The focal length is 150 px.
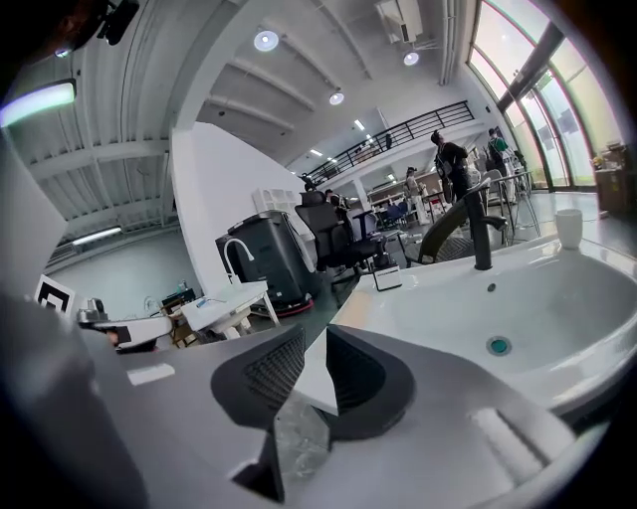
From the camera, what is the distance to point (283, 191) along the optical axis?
3.213m

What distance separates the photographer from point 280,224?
1462 mm

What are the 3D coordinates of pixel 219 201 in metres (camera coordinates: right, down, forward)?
(-1.569, -0.814, 2.187)

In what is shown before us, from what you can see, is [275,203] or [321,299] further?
[275,203]

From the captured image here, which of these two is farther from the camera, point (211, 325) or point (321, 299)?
point (321, 299)

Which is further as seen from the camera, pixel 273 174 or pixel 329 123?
pixel 329 123

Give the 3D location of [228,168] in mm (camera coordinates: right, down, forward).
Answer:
(-1631, -1557, 2426)

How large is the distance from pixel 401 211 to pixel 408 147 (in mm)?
2357

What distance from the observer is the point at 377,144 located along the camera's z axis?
4.934 meters

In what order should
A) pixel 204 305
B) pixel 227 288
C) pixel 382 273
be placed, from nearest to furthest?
pixel 382 273 → pixel 204 305 → pixel 227 288

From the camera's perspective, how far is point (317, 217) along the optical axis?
1.491 meters

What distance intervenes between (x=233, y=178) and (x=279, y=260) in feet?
7.204

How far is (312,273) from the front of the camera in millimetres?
1692

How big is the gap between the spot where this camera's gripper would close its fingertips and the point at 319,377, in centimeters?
14.7

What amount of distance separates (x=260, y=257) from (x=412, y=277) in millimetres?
1277

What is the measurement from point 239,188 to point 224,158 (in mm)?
697

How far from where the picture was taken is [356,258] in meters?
1.145

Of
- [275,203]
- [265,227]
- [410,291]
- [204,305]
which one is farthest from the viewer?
[275,203]

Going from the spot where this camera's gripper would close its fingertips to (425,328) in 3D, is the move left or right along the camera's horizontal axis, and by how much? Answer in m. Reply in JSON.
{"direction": "right", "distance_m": 0.185}

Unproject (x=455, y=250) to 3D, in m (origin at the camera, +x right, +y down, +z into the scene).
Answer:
(0.707, -0.003, 0.597)

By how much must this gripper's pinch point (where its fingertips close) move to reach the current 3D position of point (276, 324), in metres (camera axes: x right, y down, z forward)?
(-0.243, 0.429, 0.802)

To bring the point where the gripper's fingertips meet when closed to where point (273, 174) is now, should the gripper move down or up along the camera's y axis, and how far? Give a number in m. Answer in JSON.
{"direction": "up", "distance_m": 1.893}

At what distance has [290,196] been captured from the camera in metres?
3.354

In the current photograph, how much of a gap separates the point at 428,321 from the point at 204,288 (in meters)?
1.580

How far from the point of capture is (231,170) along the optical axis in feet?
8.113

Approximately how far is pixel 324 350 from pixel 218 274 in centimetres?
138.0

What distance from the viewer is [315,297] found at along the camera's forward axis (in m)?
1.617
